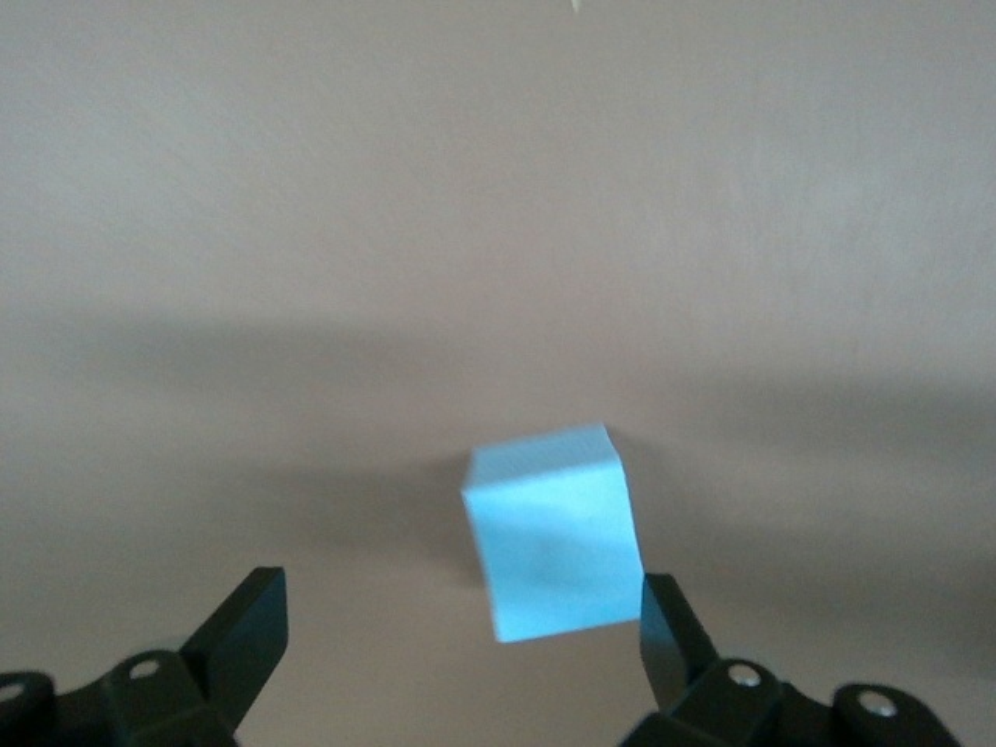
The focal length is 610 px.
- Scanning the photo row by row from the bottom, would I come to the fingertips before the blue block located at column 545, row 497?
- Yes.
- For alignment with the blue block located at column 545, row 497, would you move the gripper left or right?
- Right.
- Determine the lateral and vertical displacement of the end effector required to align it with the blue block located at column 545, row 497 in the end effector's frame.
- Right 2 cm and up 2 cm.
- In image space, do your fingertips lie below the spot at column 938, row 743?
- No.
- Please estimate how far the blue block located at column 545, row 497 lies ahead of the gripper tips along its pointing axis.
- 3 cm.
